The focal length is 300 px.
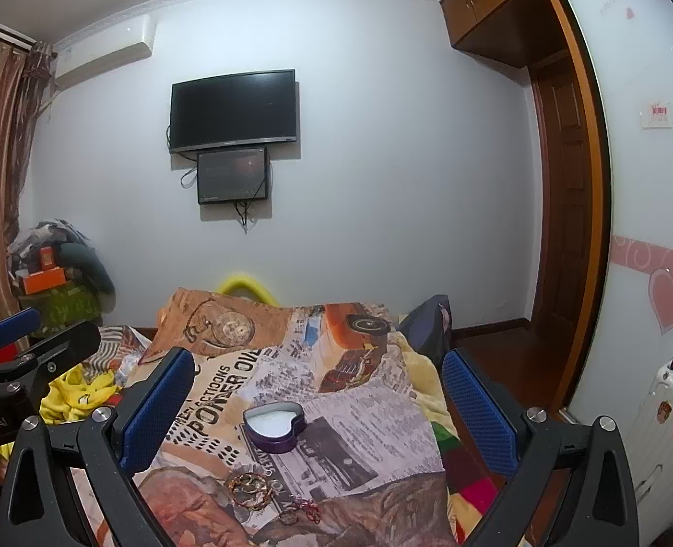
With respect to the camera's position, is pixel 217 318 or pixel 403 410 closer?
pixel 403 410

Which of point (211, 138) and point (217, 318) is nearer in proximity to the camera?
point (217, 318)

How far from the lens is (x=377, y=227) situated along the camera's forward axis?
167.9cm

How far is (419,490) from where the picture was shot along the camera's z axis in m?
0.29

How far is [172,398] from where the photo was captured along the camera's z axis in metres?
0.09

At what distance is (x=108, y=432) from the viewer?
0.06 meters

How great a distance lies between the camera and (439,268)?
70.79 inches

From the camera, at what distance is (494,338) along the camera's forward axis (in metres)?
1.92

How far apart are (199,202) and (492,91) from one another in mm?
2050

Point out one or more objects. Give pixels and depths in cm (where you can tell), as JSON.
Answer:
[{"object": "printed bedspread", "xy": [354, 412], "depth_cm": 47.4}, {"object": "white suitcase", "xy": [671, 422]}, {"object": "purple heart-shaped box", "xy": [274, 426], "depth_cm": 40.9}]

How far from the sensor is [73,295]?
3.984 ft

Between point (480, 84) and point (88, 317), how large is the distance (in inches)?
117.69

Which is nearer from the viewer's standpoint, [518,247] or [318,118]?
[318,118]

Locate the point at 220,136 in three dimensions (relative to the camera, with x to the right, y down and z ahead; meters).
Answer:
(-0.609, -0.734, 1.378)

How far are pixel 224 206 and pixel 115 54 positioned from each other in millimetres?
1348

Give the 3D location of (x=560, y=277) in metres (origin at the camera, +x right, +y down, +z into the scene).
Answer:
(1.532, 0.032, 1.601)

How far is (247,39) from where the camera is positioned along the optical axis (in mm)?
1309

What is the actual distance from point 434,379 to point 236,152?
54.85 inches
